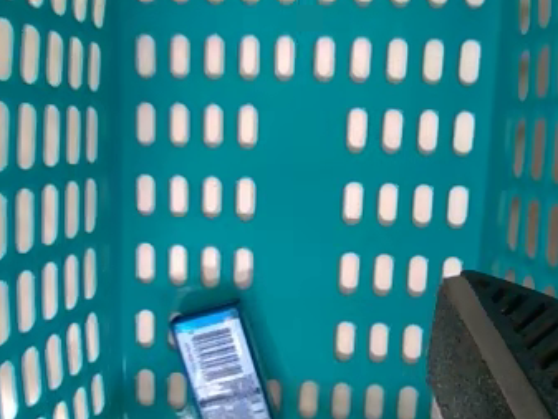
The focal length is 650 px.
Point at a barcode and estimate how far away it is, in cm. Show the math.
Pixel: (216, 346)
Endpoints: (211, 331), (223, 378)
Apparent size = sqrt((223 - 211)**2 + (378 - 331)**2) = 49 px
True size ~ 2.5 cm
Depth = focal length * true size / apparent size = 650 * 2.5 / 49 = 33.2 cm
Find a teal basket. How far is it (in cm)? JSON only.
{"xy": [116, 86], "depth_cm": 33.2}
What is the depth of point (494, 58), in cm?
31.7
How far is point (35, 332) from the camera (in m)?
0.277
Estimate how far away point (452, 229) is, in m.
0.334
